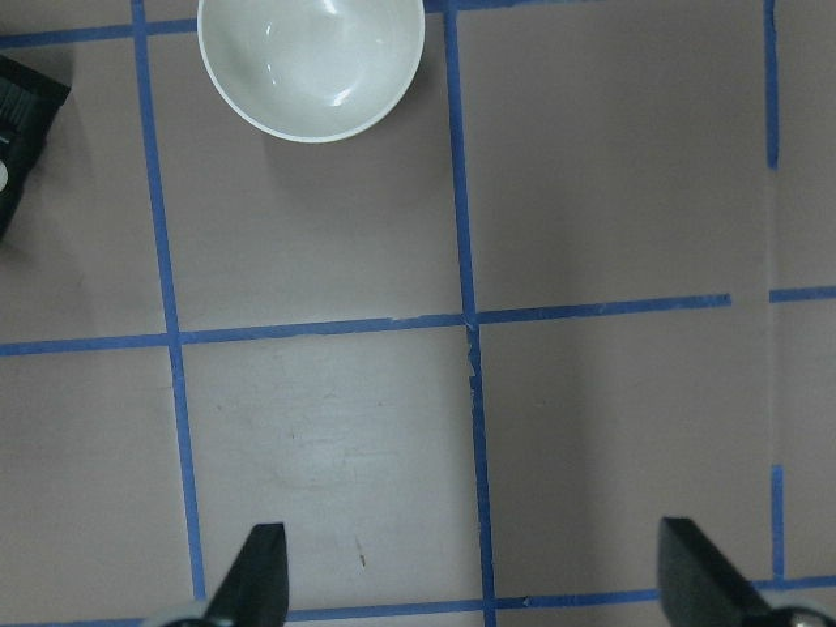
the bowl located at <311, 71> approach depth from fingertips = 0.33 m
Wrist-cam up/down from the tool axis toward the bowl located at <311, 71> = up
the bowl located at <311, 71> left or right of hand = left
